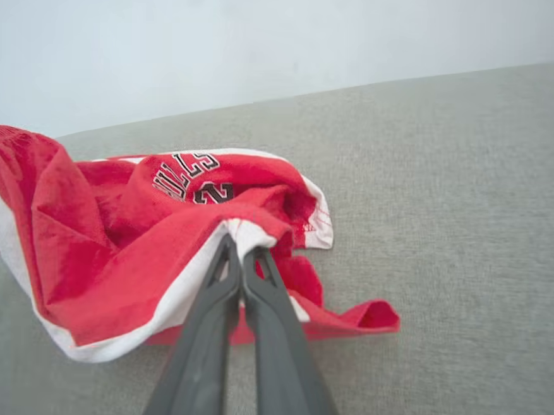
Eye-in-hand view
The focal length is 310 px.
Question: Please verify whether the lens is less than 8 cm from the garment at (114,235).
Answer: No

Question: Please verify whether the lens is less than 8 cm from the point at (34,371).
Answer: No

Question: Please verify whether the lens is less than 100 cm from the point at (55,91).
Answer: Yes

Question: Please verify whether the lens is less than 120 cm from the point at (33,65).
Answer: Yes

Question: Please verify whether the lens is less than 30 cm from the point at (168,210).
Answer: Yes

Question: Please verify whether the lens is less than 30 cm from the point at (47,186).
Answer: Yes

